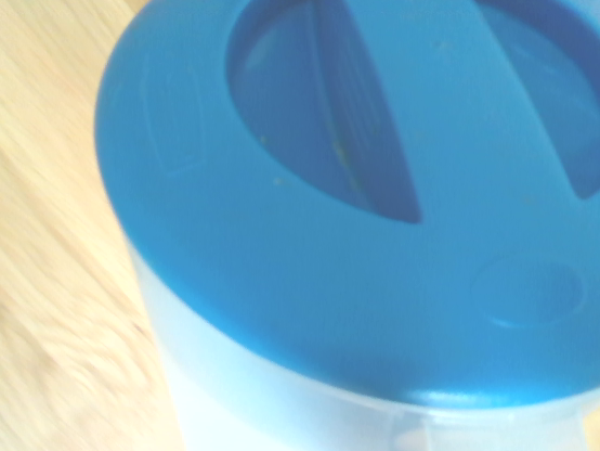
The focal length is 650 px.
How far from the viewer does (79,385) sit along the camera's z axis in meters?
0.393

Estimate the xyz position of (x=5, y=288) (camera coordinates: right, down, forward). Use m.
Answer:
(-0.167, 0.036, 0.378)

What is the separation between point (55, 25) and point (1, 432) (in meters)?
0.235

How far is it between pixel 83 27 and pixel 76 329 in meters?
0.174

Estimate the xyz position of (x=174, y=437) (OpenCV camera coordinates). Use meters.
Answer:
(-0.078, 0.132, 0.412)

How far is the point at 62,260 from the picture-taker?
0.385 metres

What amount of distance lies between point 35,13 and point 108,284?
159 mm

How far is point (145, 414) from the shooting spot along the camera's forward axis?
40.5 centimetres

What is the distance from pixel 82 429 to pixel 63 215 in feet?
0.422

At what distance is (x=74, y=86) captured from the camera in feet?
1.244

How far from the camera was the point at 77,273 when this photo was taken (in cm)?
38.8

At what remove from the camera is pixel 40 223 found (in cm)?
38.0

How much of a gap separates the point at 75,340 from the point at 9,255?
6.2cm

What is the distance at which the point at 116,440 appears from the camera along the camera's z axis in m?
0.402

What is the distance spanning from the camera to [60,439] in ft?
1.289

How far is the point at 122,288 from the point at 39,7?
167 mm

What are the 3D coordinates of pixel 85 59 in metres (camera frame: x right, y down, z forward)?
(-0.123, -0.095, 0.380)

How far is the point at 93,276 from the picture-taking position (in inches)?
15.38
